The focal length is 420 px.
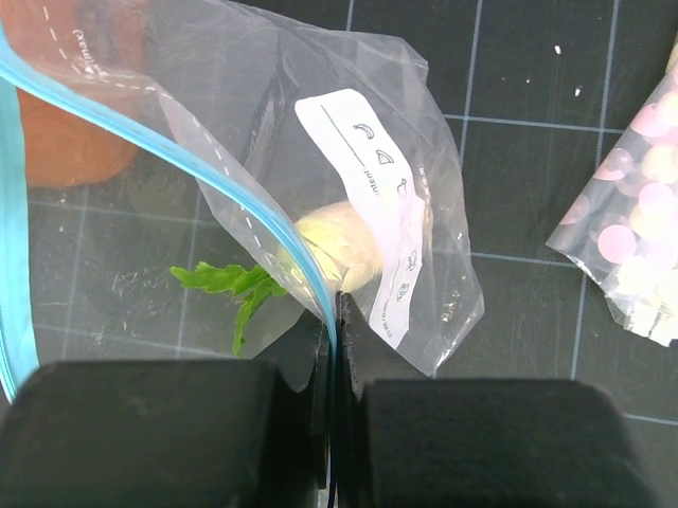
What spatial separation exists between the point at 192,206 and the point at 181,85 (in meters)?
0.104

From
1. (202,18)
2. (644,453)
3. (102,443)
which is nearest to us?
(102,443)

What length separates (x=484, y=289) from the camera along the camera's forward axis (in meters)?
0.325

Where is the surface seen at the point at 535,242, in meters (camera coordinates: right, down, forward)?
(0.152, -0.008, 0.322)

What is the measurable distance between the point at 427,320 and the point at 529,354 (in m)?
0.083

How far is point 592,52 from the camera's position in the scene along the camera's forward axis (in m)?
0.323

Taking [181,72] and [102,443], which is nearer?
[102,443]

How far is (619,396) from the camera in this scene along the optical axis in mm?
312

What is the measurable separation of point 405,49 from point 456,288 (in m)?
0.199

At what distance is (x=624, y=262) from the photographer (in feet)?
0.930

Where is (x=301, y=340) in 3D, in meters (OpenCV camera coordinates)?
(-0.009, 0.020, 0.097)

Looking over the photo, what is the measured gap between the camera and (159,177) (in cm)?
35.5

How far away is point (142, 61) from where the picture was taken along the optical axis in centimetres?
33.8

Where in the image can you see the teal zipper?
[202, 170]

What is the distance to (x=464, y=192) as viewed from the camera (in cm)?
32.9

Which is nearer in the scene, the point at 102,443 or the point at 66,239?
the point at 102,443

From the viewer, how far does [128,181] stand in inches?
14.08

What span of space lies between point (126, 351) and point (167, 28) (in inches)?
10.92
